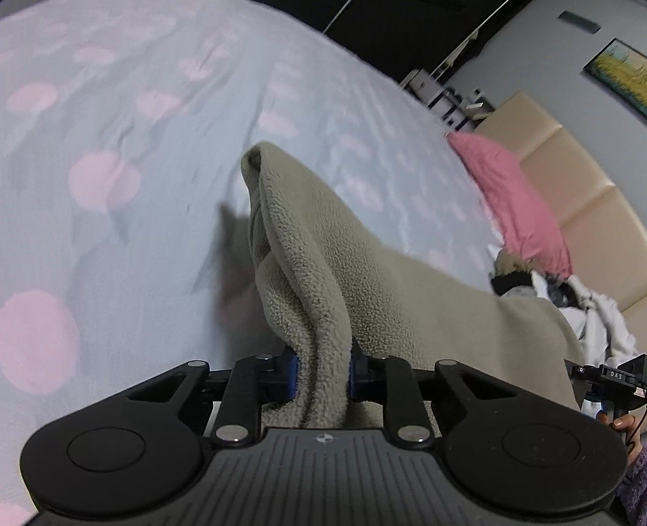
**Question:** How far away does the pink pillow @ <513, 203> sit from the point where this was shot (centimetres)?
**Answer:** 91.7 cm.

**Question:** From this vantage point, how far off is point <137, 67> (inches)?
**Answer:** Roughly 12.0 in from the viewpoint.

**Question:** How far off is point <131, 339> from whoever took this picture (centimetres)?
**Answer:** The depth is 17.1 cm.

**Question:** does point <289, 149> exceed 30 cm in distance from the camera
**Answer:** Yes

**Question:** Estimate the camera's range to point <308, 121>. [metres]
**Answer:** Close to 0.483 m.

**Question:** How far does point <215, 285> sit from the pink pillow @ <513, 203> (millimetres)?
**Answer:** Just about 1029 mm.

